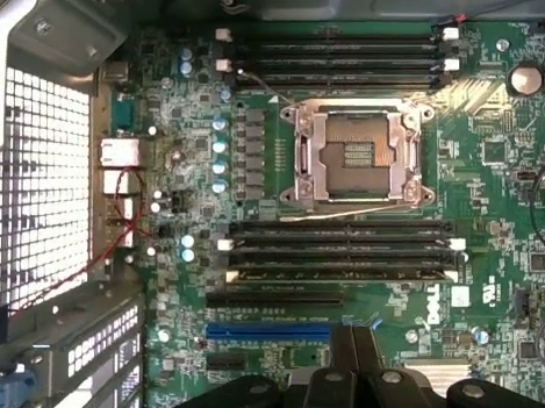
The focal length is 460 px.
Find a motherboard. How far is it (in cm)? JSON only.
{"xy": [497, 166], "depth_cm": 30.4}
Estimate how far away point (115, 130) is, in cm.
29.8
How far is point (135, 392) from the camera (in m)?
0.290
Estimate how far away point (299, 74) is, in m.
0.309
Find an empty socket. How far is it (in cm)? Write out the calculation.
Position in the image: (358, 155)
Endpoints: (295, 154), (418, 154)
Size in the image = 418 - 295 = 123 px
True size ≈ 8.1 cm
Depth = focal length * true size / size in the image = 460 * 8.1 / 123 = 30.3 cm
